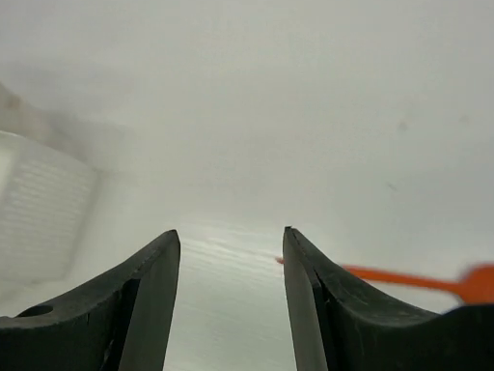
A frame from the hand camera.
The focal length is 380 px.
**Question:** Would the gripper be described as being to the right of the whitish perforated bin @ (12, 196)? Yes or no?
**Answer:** yes

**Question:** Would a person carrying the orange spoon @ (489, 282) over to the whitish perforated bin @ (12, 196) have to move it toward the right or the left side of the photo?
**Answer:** left

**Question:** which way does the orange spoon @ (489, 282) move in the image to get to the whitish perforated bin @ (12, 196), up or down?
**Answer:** up

